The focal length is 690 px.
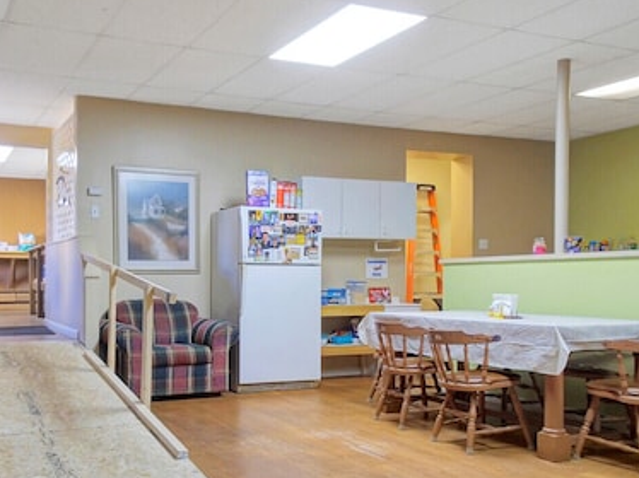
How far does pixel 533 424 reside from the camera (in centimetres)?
521

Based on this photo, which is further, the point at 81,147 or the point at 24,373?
the point at 81,147

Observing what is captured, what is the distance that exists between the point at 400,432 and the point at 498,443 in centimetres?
66

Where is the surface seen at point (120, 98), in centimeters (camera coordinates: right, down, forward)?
(-198, -139, 686)

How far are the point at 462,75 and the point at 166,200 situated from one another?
3085mm

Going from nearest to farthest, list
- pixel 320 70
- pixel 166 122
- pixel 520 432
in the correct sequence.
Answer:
pixel 520 432, pixel 320 70, pixel 166 122

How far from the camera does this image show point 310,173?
787cm

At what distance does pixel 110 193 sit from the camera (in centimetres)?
681

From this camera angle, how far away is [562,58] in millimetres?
5926

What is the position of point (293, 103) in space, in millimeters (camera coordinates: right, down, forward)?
(-281, -1367, 7156)

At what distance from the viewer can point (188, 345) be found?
6279 mm

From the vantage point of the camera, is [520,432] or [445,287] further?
[445,287]

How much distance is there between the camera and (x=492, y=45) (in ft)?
18.1

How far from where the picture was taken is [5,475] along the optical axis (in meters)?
3.26

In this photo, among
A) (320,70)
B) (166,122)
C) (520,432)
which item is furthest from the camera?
(166,122)

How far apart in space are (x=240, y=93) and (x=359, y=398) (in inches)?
122

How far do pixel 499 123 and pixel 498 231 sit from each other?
1.51 meters

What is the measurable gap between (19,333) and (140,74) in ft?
11.2

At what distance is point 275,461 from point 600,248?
544 cm

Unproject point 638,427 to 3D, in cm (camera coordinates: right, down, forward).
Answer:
(182, 109, 407)

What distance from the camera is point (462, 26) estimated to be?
5081 mm

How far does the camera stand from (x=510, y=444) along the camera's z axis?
4.71 m

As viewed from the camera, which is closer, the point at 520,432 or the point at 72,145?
the point at 520,432
